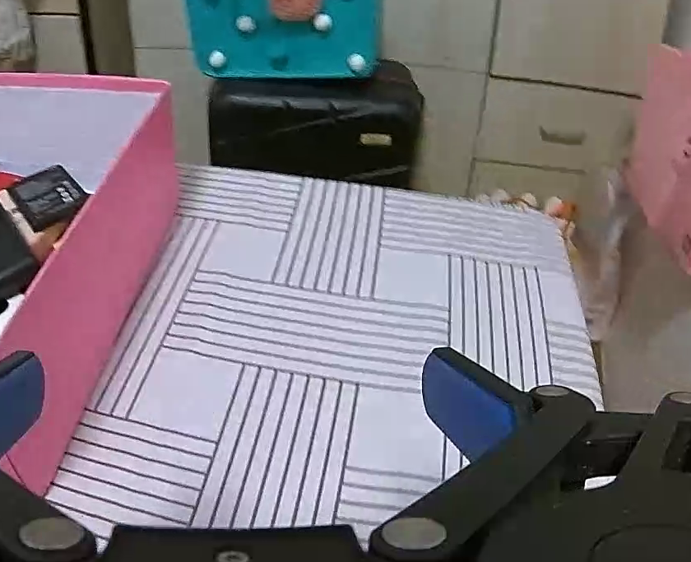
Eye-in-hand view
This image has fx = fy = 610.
point (359, 276) further from lens than point (141, 139)
(yes/no)
yes
I need the actual distance from point (560, 247) to point (555, 285), not the on-screen one.
approx. 5.2 cm
what is distance of point (139, 418) to the camera
approx. 34.0 cm
For point (560, 247) and point (487, 320), which is farther from the camera?
point (560, 247)
Please compute the straight-line distance between point (487, 320) and point (359, 276).
approx. 10.0 cm
How far is point (555, 285) from me, looking through this camera?
approx. 46.8 cm
